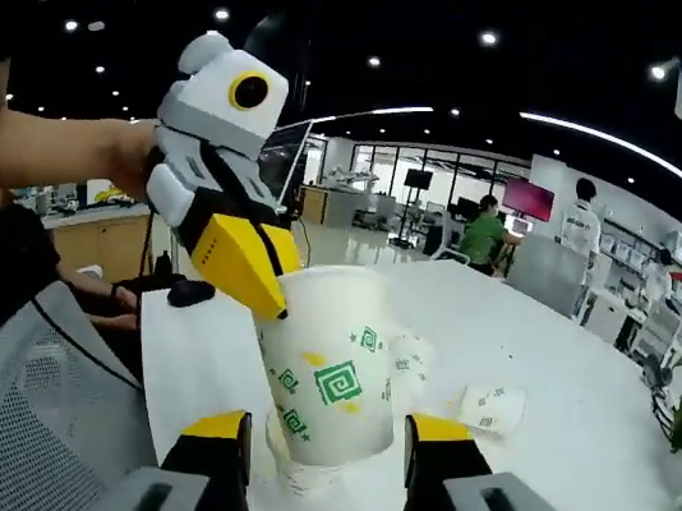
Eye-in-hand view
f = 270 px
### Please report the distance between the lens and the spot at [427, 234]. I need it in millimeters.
Approx. 4556 millimeters.

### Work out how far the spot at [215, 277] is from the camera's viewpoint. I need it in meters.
Approx. 0.104 meters.

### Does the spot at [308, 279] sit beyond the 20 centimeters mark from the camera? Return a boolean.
False

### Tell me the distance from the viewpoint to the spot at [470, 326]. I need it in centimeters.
Approx. 55.8 centimeters.

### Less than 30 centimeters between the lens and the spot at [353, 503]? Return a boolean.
True

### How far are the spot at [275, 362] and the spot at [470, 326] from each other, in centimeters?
Approx. 57.4 centimeters.

